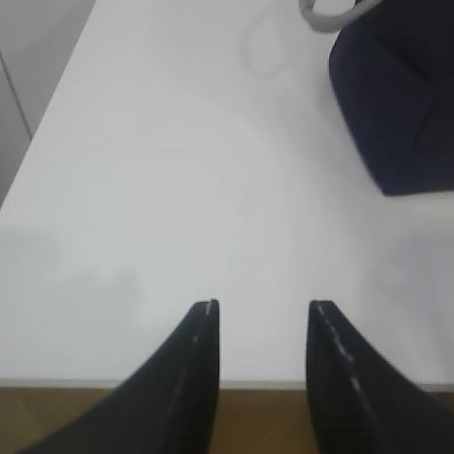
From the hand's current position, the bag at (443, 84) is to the right.
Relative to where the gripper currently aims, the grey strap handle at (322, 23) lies 55 mm right and 80 mm up.
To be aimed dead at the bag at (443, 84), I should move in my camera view up.
